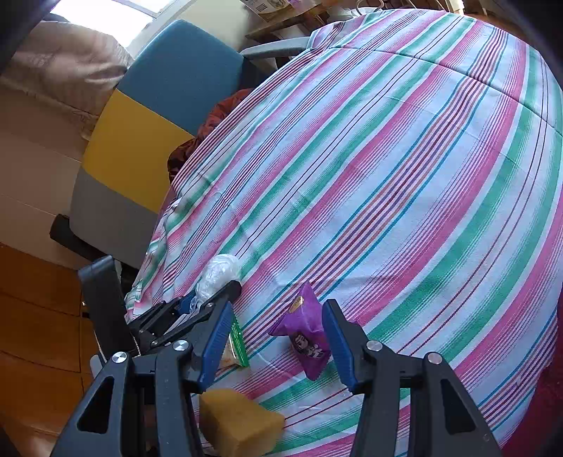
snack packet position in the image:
(234, 346)
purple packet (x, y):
(305, 334)
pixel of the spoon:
No spoon visible
